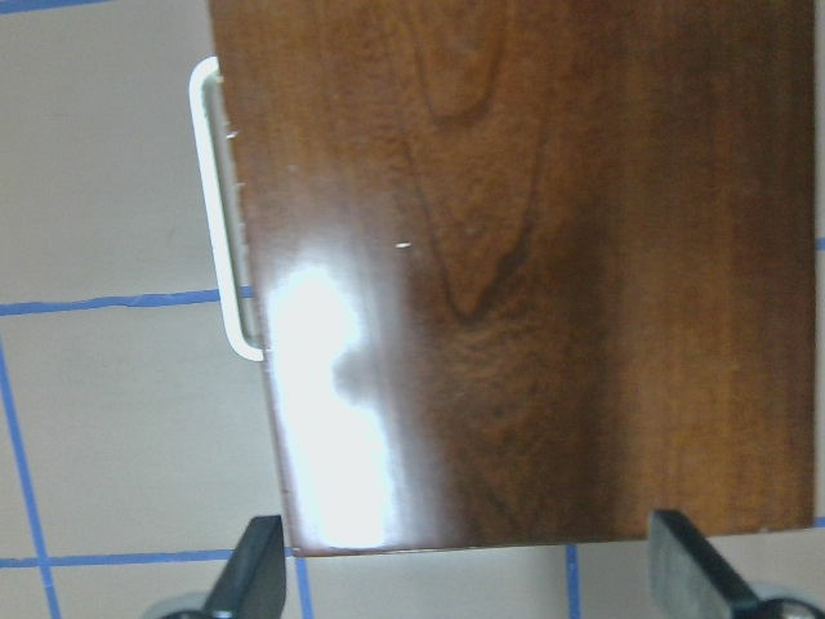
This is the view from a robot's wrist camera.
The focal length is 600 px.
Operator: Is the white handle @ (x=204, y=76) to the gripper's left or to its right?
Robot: left
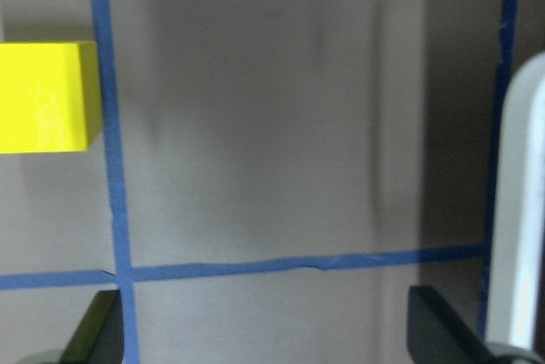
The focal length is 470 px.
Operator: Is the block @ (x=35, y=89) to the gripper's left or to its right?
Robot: left
